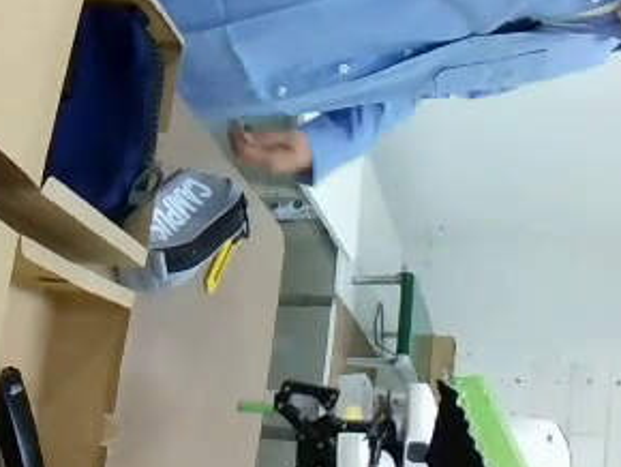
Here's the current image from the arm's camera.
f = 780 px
Input: Could you estimate how far the navy pouch at (108, 106) is from the camera? Roughly is fine.
Output: 0.7m
Input: In the actual world, the grey zippered pouch at (195, 226) is how far from the navy pouch at (108, 106)? Roughly is fine.
Output: 0.2m
Input: Now determine: the spot at (463, 290) or the grey zippered pouch at (195, 226), which is farther from the camera?
Output: The spot at (463, 290)
Input: From the camera's point of view, how much farther is the spot at (617, 309) than the spot at (195, 106)? Roughly is fine.
Output: 2.5m
Input: Find the distance between the spot at (617, 309) and the spot at (463, 290). Roughly is fine.
Output: 0.8m
Input: Could you estimate how far the spot at (427, 335) is from the camera? Roughly is fine.
Output: 2.5m
Input: Measure the spot at (247, 136) to the spot at (427, 335), straight line. Roughly is fine.
Output: 1.6m
Input: Estimate, in the real 3D scene, the distance from the spot at (195, 106) to the spot at (448, 159). Roughly is fine.
Output: 2.6m
